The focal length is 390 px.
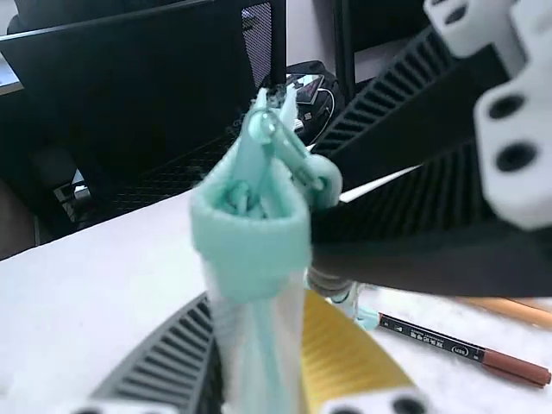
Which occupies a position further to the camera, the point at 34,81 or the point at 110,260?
the point at 34,81

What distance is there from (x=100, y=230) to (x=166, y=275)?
157mm

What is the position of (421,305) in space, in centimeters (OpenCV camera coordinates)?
(12.6, 8.8, 34.3)

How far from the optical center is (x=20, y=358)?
372 millimetres

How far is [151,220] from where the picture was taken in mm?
513

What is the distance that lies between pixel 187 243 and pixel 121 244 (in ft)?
0.31

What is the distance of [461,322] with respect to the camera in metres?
0.32

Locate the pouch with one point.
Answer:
(250, 233)

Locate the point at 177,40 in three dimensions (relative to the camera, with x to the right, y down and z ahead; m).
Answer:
(-0.184, -0.302, 0.715)

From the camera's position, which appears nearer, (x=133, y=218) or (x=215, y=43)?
(x=133, y=218)

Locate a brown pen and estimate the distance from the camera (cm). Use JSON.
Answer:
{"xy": [467, 354], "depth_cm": 29.5}

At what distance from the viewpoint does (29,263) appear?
1.626 ft

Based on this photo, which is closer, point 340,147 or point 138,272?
point 340,147

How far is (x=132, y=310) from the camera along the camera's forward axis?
15.40 inches

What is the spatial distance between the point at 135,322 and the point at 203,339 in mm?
284

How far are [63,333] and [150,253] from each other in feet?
0.39

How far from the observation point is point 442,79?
0.10 metres

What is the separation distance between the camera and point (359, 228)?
0.288 ft

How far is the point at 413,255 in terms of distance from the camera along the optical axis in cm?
7.2
